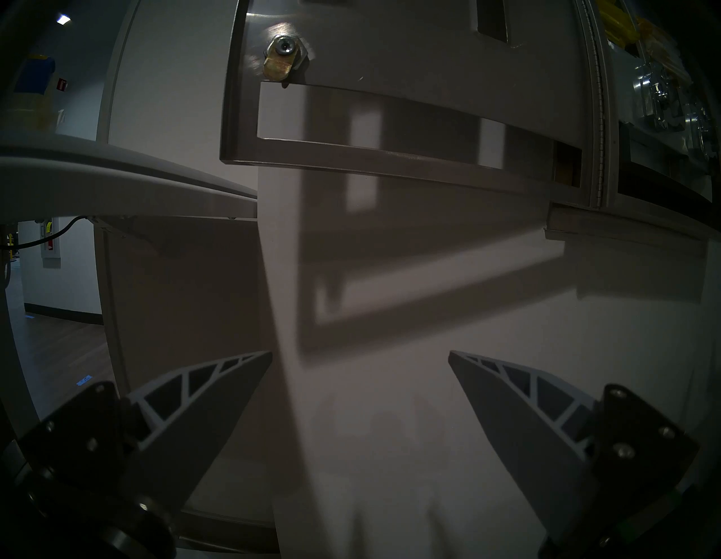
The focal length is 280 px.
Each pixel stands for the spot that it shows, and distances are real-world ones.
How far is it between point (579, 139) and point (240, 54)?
273 millimetres

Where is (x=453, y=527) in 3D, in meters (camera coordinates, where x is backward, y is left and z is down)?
(-0.338, -0.137, 0.360)

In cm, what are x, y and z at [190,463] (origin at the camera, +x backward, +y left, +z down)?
(-6.4, 4.6, 5.0)

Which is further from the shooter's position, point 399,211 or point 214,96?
point 214,96

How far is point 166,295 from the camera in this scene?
40.2 centimetres

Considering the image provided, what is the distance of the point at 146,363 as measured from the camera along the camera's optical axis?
16.74 inches

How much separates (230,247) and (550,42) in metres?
0.436

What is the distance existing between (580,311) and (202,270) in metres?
0.499

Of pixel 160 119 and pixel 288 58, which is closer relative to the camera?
pixel 288 58

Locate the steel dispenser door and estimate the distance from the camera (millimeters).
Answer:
(390, 46), 161 millimeters

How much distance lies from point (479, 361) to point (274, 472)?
32.6cm

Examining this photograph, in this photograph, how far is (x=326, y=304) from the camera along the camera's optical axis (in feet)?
0.873

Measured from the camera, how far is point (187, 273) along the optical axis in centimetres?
39.5

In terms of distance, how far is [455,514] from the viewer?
331 mm

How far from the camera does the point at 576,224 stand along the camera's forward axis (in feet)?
0.829

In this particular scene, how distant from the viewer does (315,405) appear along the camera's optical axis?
11.30 inches

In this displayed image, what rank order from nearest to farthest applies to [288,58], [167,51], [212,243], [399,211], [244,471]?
1. [288,58]
2. [399,211]
3. [212,243]
4. [167,51]
5. [244,471]

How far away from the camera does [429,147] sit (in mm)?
240
